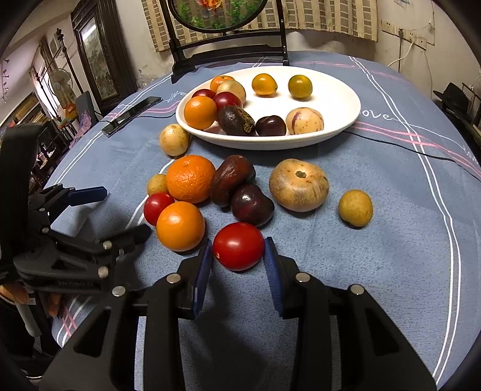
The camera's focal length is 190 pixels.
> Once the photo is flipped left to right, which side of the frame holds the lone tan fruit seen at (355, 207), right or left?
left
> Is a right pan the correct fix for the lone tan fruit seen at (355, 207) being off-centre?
yes
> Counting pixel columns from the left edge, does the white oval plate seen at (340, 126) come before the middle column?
no
